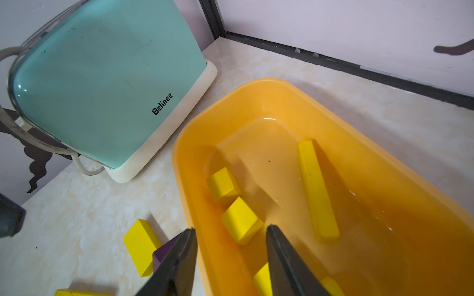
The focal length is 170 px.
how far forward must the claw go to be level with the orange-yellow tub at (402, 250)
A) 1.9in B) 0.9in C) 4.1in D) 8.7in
B)
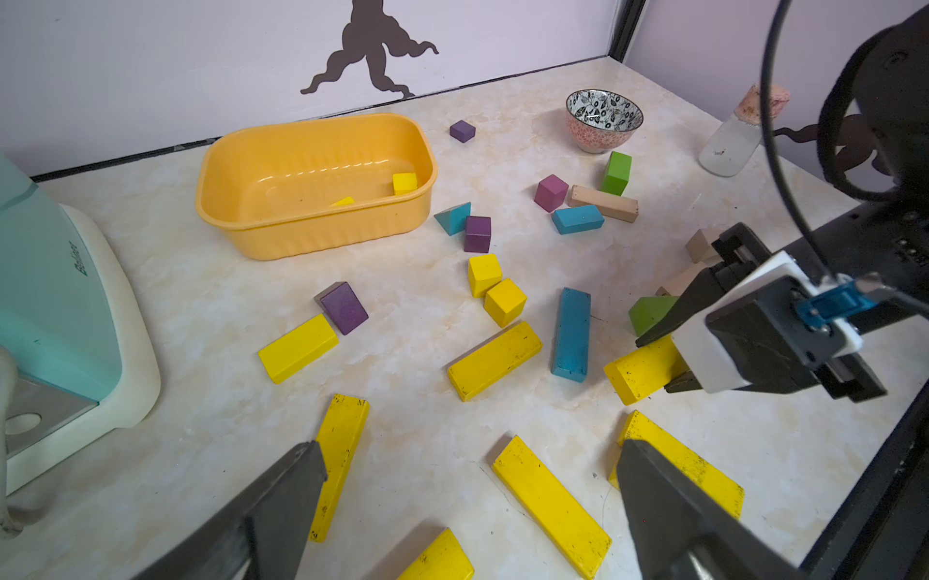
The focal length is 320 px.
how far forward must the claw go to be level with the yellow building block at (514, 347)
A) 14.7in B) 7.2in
B)
